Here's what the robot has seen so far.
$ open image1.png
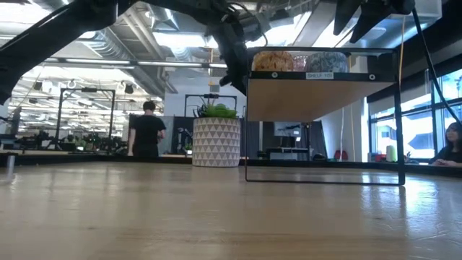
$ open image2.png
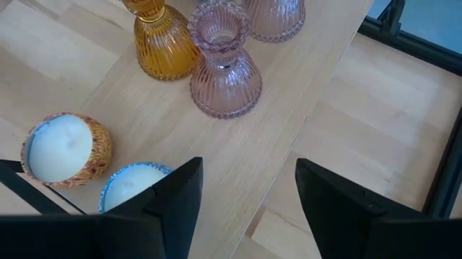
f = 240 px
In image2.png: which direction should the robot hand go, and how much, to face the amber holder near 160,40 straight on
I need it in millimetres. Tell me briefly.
It needs 71 mm left and 56 mm up.
